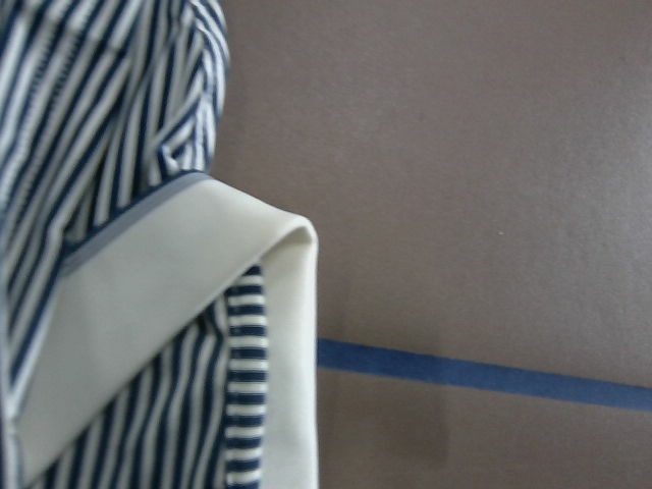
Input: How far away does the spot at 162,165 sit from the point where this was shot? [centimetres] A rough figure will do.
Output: 15 centimetres
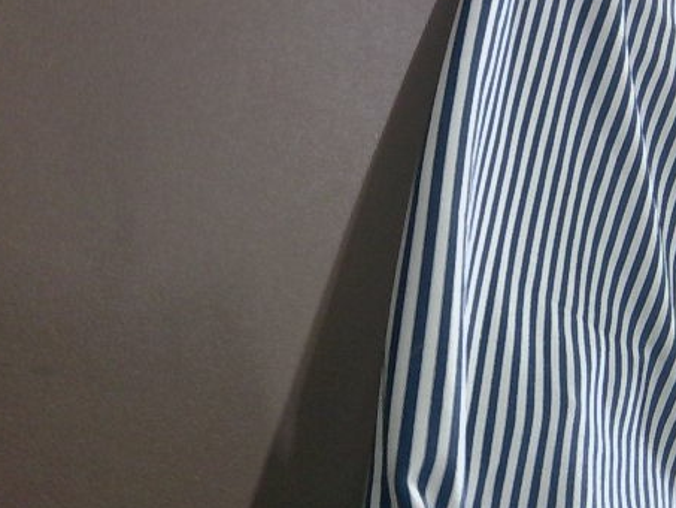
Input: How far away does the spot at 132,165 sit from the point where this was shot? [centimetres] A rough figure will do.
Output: 16 centimetres
